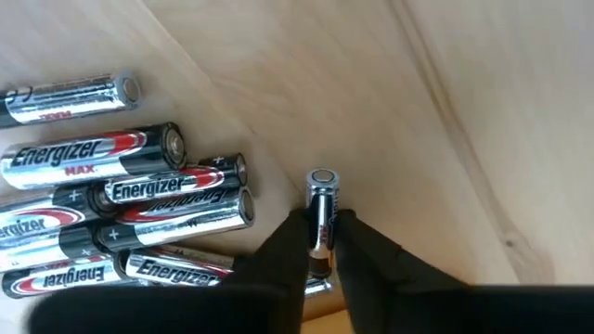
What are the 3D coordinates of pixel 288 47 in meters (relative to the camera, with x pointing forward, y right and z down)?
(0.074, -0.003, -0.030)

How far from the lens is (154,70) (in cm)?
7.7

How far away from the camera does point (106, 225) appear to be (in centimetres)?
9.7

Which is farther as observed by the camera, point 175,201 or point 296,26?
point 175,201

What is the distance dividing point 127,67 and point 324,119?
5.3 cm

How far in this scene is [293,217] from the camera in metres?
0.09

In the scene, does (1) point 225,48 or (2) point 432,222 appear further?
(2) point 432,222

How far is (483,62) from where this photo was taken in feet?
0.24

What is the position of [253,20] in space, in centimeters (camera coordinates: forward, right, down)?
(7.1, -1.1, -3.5)

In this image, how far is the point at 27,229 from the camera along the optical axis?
94mm

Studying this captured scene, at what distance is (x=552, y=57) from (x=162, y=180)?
0.11 meters

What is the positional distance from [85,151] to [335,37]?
0.242ft

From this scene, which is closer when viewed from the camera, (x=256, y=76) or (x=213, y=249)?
(x=256, y=76)

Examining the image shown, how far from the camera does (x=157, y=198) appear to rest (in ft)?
0.30

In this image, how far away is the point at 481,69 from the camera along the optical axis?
0.247 ft

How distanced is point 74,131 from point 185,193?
0.04 m

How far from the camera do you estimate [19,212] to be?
9.1cm

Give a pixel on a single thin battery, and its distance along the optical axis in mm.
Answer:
[319,209], 94 mm
